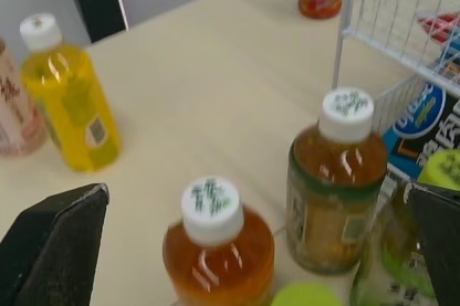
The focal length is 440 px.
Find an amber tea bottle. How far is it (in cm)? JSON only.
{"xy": [337, 159], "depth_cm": 25.9}
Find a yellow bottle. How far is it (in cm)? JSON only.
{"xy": [60, 80], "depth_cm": 36.2}
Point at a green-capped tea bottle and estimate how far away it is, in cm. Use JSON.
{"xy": [391, 297], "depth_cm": 25.6}
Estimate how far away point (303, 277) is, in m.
0.341
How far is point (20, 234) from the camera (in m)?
0.071
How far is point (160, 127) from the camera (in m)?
0.477
